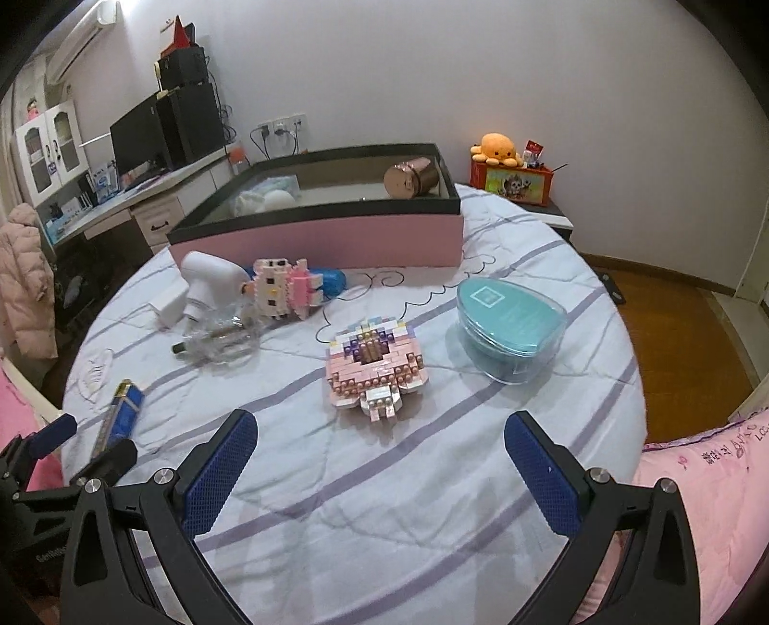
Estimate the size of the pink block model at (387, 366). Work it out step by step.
Real span ≈ 5.1 cm
Edge pixels: (327, 382), (422, 357)
Span in the image = √((422 - 327)² + (382 - 357)²) = 98 px
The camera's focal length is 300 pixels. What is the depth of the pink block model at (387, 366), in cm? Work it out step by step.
Distance from the camera = focal length × real span / span in the image = 300 × 5.1 / 98 = 15.6 cm
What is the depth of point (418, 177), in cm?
30.8
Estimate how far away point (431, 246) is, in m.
0.23
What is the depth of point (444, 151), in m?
1.13
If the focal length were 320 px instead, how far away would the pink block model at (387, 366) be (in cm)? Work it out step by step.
Distance from the camera = focal length × real span / span in the image = 320 × 5.1 / 98 = 16.7 cm
